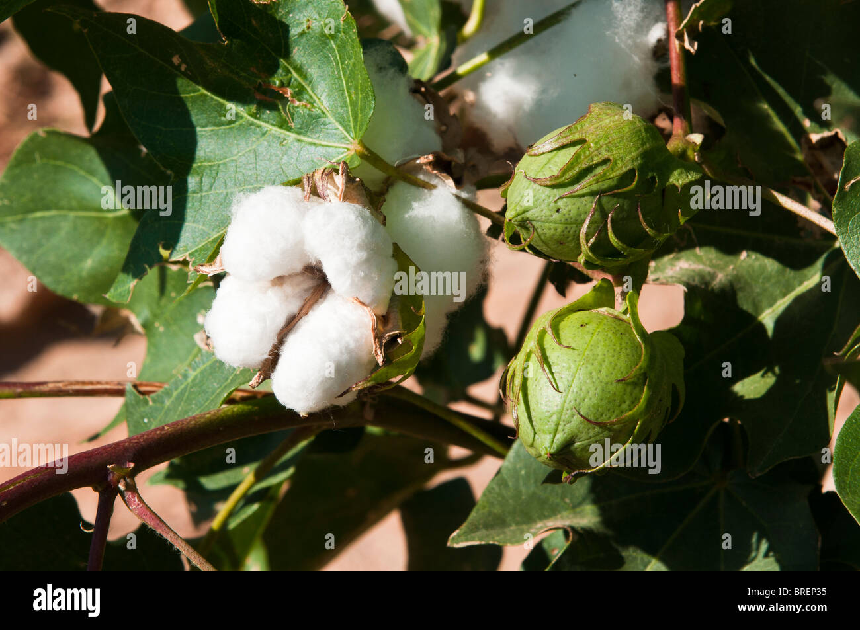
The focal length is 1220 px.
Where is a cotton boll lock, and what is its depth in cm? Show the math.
Position in the image: (437, 246)
Endpoints: (421, 188), (440, 341)
Span in pixels = sqrt((440 - 421)**2 + (341 - 188)**2) = 154 px
True span ~ 3.8 cm
Depth = focal length * true span / span in pixels = 1220 * 3.8 / 154 = 30.1 cm
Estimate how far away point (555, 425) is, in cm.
26.3
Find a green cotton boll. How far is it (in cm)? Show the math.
Position in the image: (598, 191)
Endpoints: (507, 215), (697, 166)
Span in pixels = sqrt((697 - 507)**2 + (215 - 166)**2) = 196 px
True span ~ 4.3 cm
Depth = focal length * true span / span in pixels = 1220 * 4.3 / 196 = 26.8 cm
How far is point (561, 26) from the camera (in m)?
0.335
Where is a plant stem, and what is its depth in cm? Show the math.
Position in the image: (420, 181)
Endpoints: (354, 147), (504, 223)
Span in pixels = sqrt((504 - 354)**2 + (223 - 147)**2) = 168 px
True span ~ 4.0 cm
Depth = focal length * true span / span in pixels = 1220 * 4.0 / 168 = 29.0 cm
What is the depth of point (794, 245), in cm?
31.9
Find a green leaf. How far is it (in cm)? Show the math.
Position in the image: (665, 515)
Endpoints: (472, 512), (813, 525)
Span in pixels = sqrt((813 - 472)**2 + (525 - 512)**2) = 341 px
True span ~ 9.0 cm
Depth = focal length * true span / span in pixels = 1220 * 9.0 / 341 = 32.2 cm
